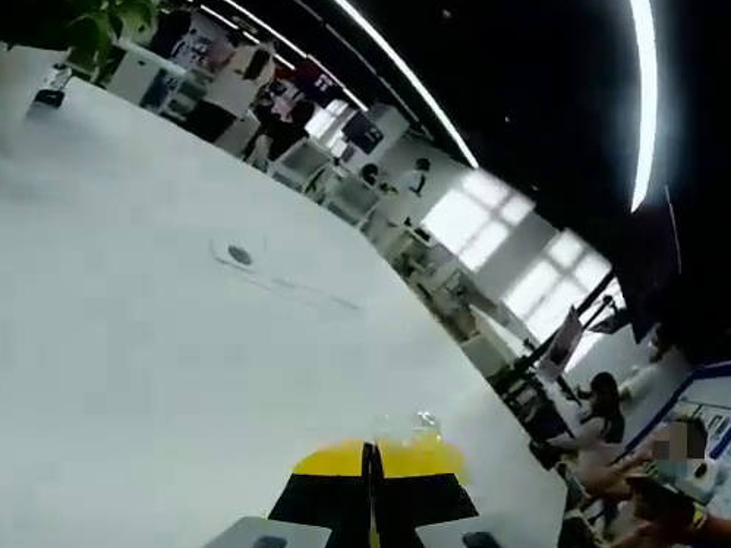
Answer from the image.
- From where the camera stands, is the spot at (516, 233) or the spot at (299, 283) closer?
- the spot at (299, 283)
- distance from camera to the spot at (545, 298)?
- 425 cm
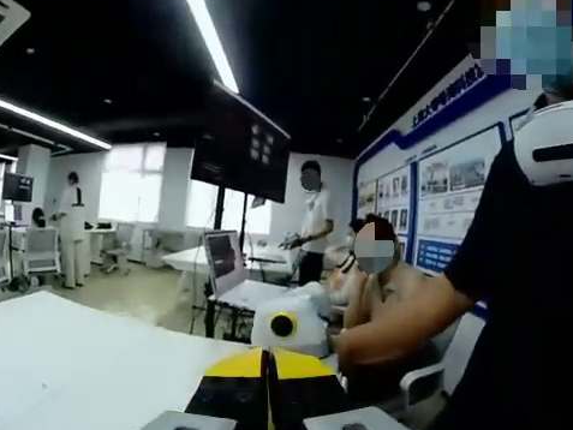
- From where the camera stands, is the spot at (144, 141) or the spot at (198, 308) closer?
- the spot at (198, 308)
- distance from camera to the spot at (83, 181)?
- 445 cm
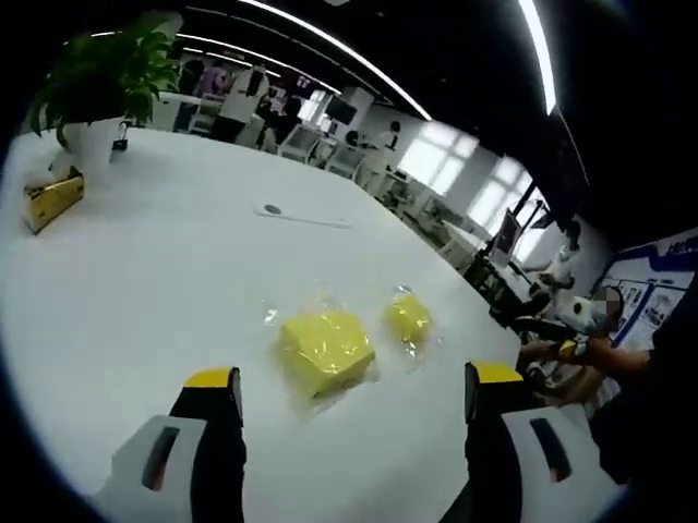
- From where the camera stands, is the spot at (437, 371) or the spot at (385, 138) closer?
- the spot at (437, 371)
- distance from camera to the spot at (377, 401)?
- 23 cm
